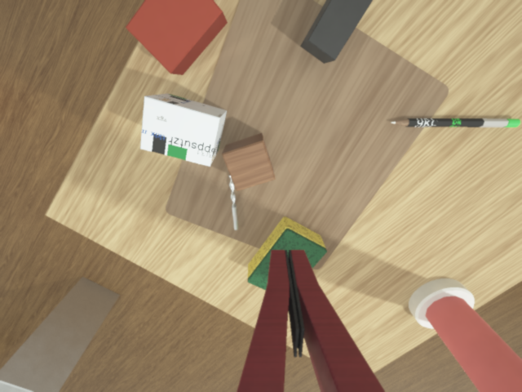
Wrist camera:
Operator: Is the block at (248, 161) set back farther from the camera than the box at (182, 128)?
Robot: yes
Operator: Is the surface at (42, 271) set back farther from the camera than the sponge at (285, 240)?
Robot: yes
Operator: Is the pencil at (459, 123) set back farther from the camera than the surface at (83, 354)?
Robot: no
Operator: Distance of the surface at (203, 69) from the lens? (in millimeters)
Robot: around 254 mm
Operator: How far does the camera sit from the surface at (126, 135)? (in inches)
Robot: around 11.0 in
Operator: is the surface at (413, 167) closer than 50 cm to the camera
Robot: yes
